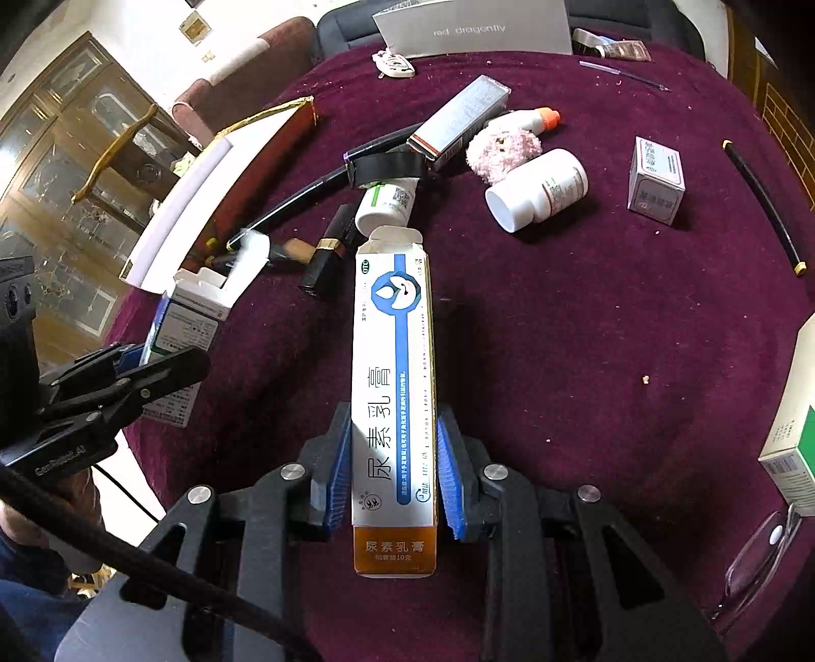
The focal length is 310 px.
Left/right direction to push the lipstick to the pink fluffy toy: right.
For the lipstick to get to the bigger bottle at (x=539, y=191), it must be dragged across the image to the right.
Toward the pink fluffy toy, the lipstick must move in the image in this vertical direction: up.
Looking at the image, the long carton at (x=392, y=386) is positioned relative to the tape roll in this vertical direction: down.
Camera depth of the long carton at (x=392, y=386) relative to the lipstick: closer.
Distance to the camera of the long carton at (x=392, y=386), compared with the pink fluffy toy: closer.
